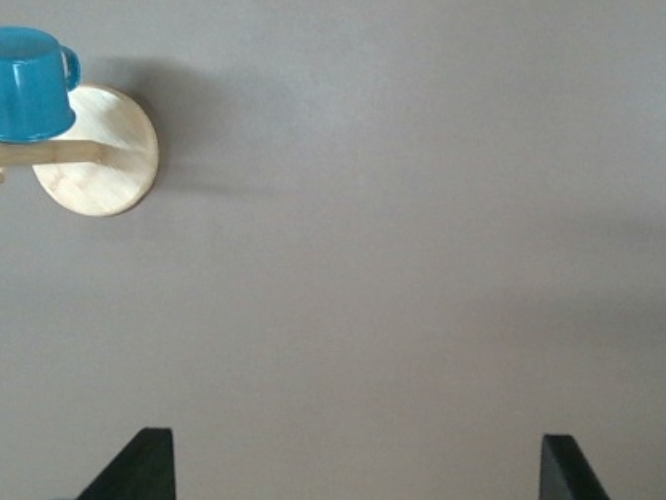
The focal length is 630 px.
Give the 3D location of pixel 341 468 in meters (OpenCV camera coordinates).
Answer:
(0.011, 0.231, 0.667)

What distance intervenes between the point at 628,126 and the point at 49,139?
0.526m

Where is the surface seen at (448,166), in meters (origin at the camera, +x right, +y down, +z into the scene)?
(0.112, -0.081, 0.594)

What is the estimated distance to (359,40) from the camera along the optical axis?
1.931 feet

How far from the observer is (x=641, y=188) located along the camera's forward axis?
1.852 ft

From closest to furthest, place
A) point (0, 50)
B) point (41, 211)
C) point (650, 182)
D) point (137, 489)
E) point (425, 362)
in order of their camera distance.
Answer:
point (137, 489) < point (0, 50) < point (650, 182) < point (425, 362) < point (41, 211)

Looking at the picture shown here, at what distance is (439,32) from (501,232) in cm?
19.9

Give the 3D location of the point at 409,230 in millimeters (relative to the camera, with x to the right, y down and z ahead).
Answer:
(76, -19, 611)

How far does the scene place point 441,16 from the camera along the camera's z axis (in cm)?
57.1

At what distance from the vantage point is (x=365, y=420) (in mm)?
653

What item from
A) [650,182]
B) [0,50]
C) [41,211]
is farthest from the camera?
[41,211]

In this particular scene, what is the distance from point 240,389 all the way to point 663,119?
1.641 feet

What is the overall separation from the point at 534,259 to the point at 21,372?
1.832 ft

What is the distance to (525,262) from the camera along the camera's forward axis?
596mm

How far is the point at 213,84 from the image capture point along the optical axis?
2.037 ft

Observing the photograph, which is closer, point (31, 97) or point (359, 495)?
point (31, 97)

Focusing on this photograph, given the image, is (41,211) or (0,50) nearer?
(0,50)

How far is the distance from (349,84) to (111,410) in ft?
1.413

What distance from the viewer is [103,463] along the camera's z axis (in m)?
0.715

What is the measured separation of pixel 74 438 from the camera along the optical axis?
2.346 ft

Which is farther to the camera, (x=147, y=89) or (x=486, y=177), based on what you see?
(x=147, y=89)

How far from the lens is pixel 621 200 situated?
0.569 metres

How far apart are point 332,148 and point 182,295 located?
0.716ft
